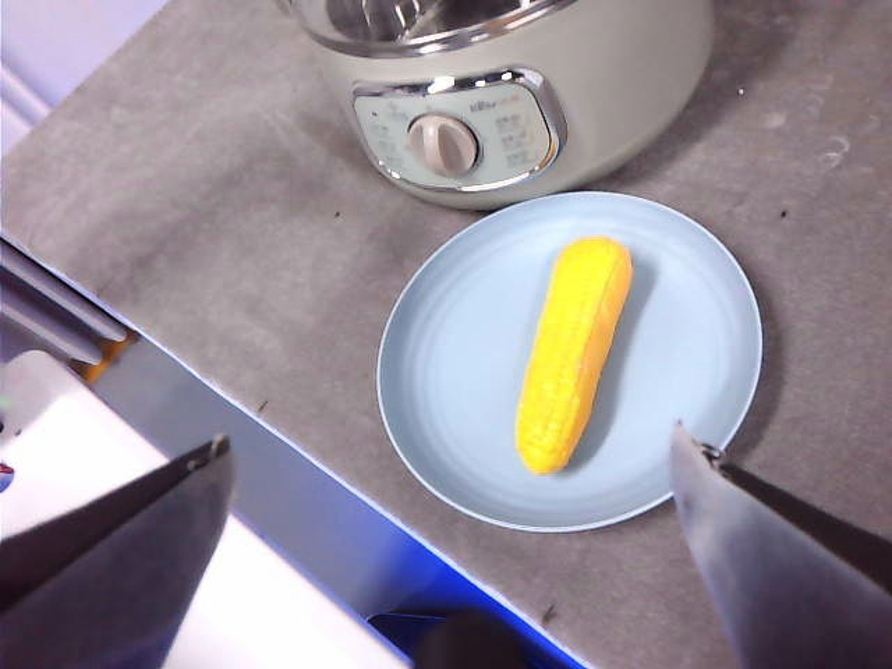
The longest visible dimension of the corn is 13 cm.
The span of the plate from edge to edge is 20 cm.
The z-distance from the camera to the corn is 32 cm.
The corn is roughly 4 cm across.
